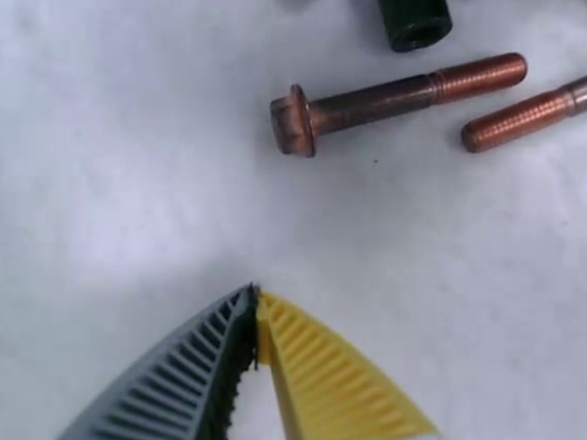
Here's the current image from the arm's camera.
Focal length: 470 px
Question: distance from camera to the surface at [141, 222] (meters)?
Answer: 0.141 m

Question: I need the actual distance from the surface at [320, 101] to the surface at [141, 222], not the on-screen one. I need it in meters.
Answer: 0.064 m

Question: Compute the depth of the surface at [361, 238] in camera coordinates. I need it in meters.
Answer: 0.139 m

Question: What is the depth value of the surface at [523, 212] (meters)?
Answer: 0.138 m

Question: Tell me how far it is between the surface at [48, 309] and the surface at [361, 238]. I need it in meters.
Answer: 0.095 m

